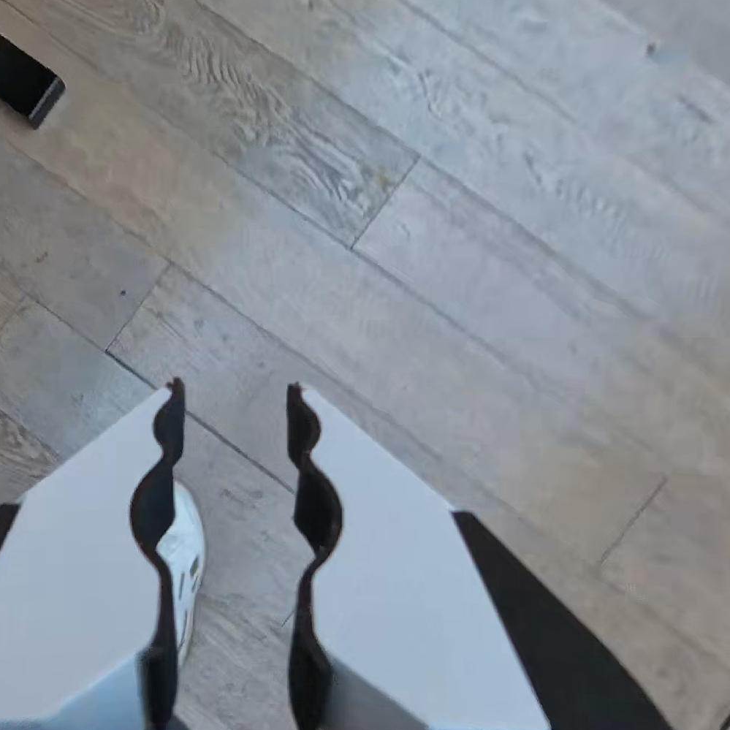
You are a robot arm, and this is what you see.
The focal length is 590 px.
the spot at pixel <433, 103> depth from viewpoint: 951 mm.
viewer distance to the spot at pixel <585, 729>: 65 mm.
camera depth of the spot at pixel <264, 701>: 792 mm.
